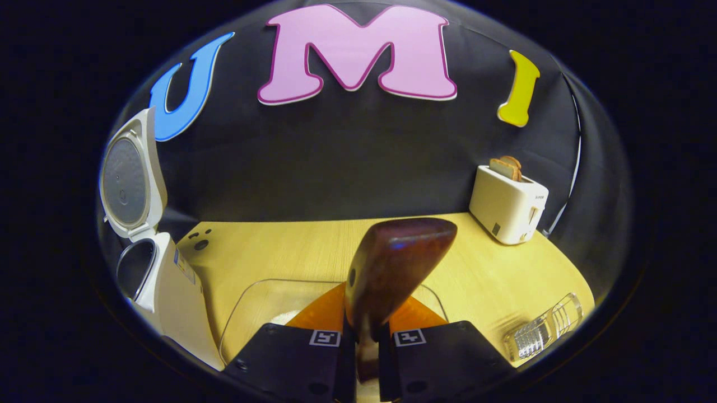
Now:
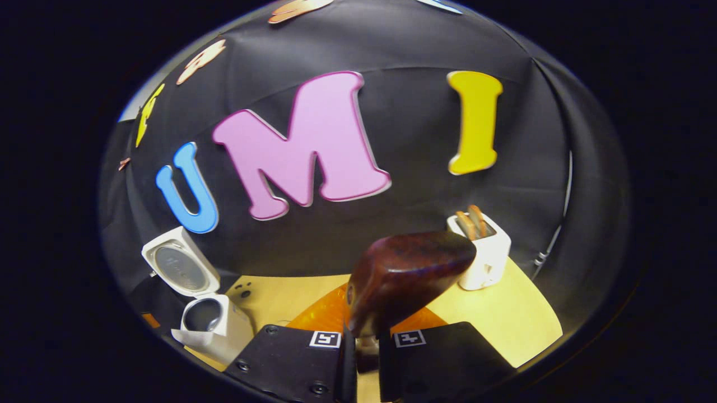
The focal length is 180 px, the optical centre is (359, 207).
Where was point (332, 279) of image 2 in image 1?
[329, 226]
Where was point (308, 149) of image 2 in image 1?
[384, 39]
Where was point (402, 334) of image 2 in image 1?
on the gripper
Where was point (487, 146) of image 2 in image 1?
[525, 109]
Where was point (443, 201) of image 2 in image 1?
[481, 143]
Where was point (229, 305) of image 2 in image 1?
[173, 247]
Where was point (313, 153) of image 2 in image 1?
[388, 44]
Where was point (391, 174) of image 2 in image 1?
[457, 89]
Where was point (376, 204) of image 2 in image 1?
[427, 117]
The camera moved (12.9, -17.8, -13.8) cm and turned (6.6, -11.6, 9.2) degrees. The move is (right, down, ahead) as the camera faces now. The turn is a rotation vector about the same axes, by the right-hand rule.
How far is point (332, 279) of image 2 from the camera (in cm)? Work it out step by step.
Same point in image 1: (329, 226)
Lens distortion: too large to triangulate
Depth ≈ 59.9 cm
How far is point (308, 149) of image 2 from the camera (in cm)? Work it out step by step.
Same point in image 1: (384, 39)
Lens distortion: too large to triangulate
Depth ≈ 33.2 cm
